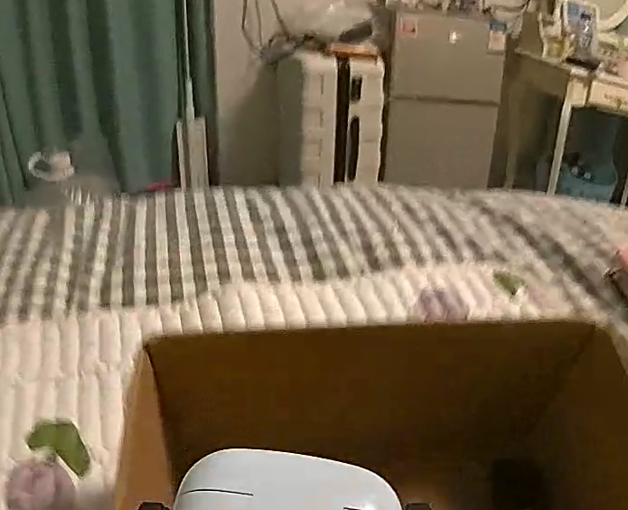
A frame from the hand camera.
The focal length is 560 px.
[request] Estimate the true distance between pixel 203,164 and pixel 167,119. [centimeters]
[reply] 23.1 cm
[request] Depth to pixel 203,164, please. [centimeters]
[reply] 217.2 cm, roughly.
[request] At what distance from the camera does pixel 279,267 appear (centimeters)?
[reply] 44.2 cm, roughly.
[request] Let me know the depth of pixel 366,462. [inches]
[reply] It's about 11.8 in away.
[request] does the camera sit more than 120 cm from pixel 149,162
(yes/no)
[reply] yes
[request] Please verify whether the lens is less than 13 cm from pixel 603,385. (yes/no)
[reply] no
